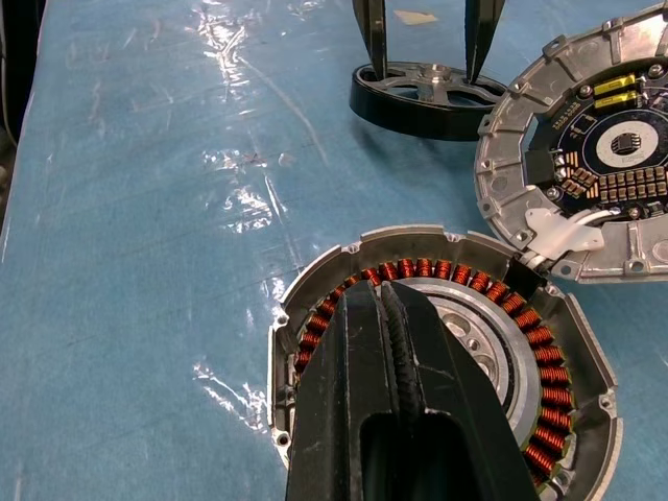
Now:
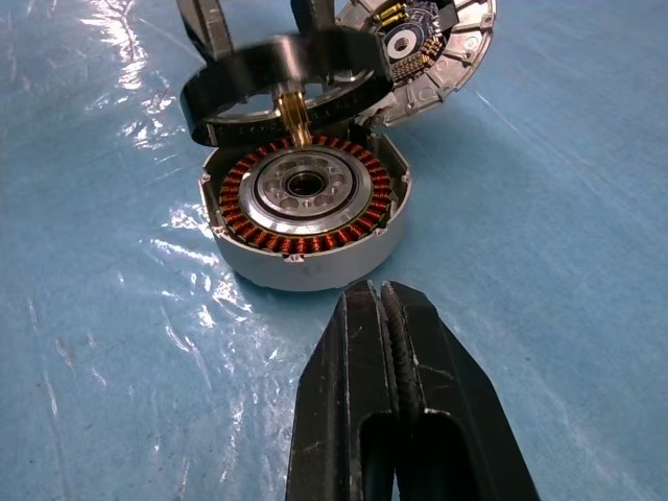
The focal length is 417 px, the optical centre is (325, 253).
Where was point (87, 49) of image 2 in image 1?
[175, 91]
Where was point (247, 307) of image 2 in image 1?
out of view
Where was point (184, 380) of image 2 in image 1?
out of view
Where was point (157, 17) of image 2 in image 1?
[260, 58]
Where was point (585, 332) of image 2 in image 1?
out of view
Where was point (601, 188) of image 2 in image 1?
out of view
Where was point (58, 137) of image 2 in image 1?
[118, 206]
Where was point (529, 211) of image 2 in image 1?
out of view
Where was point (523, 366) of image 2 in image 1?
out of view
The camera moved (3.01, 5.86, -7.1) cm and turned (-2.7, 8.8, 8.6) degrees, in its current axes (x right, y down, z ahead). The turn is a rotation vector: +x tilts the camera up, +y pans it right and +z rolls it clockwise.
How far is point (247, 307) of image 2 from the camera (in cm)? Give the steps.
Same point in image 1: out of view, so can't triangulate
Estimated depth ≈ 18.1 cm
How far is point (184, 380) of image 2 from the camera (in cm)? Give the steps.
Same point in image 1: out of view, so can't triangulate
Estimated depth ≈ 16.5 cm
